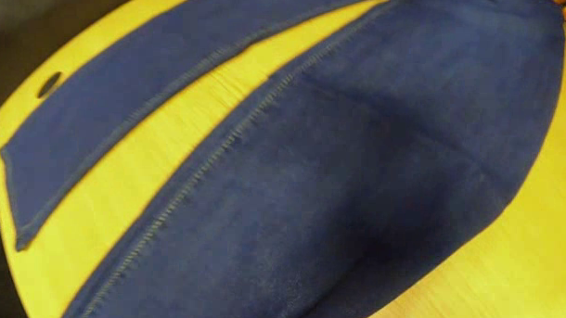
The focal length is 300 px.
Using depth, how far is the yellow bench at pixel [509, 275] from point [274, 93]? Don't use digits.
Twenty-two centimetres

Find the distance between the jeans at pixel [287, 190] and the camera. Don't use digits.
Eighteen centimetres

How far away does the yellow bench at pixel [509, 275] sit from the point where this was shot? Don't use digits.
Thirteen centimetres

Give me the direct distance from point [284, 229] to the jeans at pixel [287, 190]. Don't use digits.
Three centimetres

